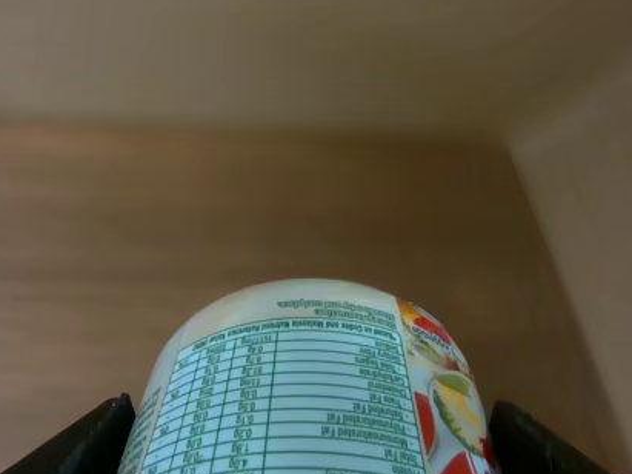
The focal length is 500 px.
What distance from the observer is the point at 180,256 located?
35.2cm

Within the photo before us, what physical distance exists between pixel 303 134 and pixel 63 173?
0.653 feet

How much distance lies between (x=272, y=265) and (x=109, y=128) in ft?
0.516

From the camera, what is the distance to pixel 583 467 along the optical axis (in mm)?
67

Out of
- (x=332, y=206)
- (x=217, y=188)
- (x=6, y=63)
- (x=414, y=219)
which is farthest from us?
(x=414, y=219)

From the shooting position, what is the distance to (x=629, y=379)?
0.459 m

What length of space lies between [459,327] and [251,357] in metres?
0.391

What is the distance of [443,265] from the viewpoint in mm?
459

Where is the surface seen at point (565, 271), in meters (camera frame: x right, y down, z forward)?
(0.255, 0.035, 0.511)

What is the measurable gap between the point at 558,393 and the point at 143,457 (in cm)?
47.3

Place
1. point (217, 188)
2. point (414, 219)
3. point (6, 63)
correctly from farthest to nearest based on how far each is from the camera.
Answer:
point (414, 219), point (217, 188), point (6, 63)

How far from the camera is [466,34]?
0.366m

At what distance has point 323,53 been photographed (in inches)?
13.78

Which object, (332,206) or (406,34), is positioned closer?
(406,34)

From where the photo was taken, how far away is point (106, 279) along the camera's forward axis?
324mm

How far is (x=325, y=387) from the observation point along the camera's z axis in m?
0.072

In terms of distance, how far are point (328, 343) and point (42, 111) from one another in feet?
1.102

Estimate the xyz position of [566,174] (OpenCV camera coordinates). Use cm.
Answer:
(25.0, -6.2, 49.9)

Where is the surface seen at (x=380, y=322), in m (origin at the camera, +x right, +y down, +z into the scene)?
(0.011, 0.014, 0.084)

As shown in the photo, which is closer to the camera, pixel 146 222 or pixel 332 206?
pixel 146 222

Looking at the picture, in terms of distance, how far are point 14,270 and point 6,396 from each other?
0.075 m

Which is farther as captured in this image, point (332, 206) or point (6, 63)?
point (332, 206)

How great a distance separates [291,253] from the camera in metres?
0.393
